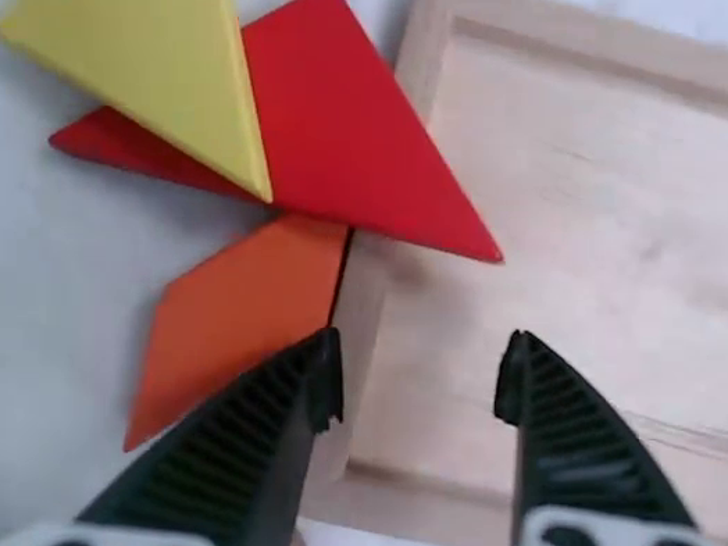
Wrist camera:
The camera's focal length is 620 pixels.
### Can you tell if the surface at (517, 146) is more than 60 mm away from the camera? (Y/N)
Y.

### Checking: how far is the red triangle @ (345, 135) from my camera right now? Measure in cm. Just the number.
12.8

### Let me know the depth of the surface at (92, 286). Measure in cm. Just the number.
14.0

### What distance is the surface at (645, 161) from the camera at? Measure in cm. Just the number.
14.4

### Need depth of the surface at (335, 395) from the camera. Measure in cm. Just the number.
12.5

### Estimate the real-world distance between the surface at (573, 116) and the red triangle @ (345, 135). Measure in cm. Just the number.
5.5

